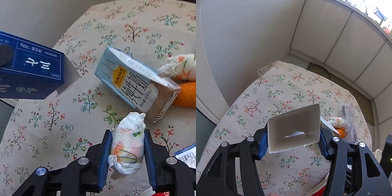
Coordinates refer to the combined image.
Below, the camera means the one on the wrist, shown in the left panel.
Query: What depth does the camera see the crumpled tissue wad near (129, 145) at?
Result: Maybe 9.9 cm.
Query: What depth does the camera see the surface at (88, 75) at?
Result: Maybe 25.9 cm.
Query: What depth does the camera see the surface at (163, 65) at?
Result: Maybe 19.4 cm.
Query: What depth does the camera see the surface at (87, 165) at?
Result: Maybe 7.5 cm.
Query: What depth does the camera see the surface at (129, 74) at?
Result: Maybe 17.5 cm.
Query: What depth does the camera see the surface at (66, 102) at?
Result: Maybe 25.6 cm.
